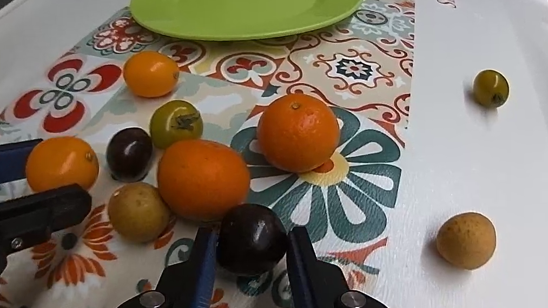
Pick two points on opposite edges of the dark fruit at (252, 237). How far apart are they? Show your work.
Actual size ≈ 2.7 cm
Edges: (252, 203), (252, 276)
Size in pixels = 276 - 203 = 73 px
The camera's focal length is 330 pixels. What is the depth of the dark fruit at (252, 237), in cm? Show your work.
Depth = focal length · actual size / size in pixels = 330 · 2.7 / 73 = 12.2 cm
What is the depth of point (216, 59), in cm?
23.5
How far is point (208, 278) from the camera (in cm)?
9.8
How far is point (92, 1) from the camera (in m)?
0.35
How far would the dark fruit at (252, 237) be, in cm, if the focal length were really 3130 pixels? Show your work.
Depth = focal length · actual size / size in pixels = 3130 · 2.7 / 73 = 115.8 cm
